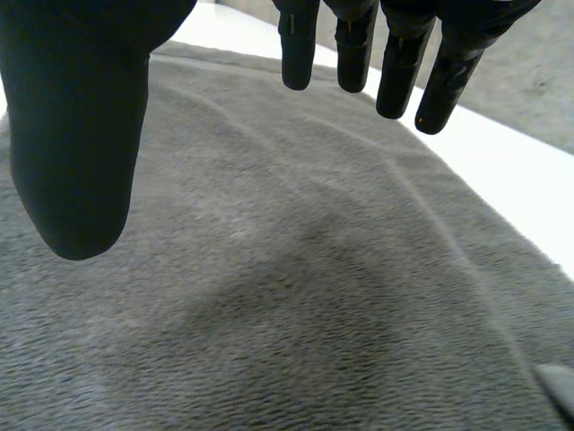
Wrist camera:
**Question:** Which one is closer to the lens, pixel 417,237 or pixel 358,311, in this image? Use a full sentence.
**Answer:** Weighing pixel 417,237 against pixel 358,311 for camera distance, the nearer is pixel 358,311.

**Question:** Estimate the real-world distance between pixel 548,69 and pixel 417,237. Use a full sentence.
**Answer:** In the real scene, pixel 548,69 and pixel 417,237 are separated by 496 millimetres, point to point.

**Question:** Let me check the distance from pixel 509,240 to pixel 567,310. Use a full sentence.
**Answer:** The direct distance between pixel 509,240 and pixel 567,310 works out to 69 millimetres.

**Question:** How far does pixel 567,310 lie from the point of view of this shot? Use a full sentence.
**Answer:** Along the camera's viewing axis, pixel 567,310 is 226 millimetres out.

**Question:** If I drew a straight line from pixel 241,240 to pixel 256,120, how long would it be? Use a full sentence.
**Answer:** Between pixel 241,240 and pixel 256,120, the distance is 174 millimetres.

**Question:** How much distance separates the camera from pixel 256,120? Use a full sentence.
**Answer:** Pixel 256,120 sits 347 millimetres from the camera.

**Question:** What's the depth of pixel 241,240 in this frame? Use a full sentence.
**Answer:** From the lens, pixel 241,240 is about 210 millimetres away.

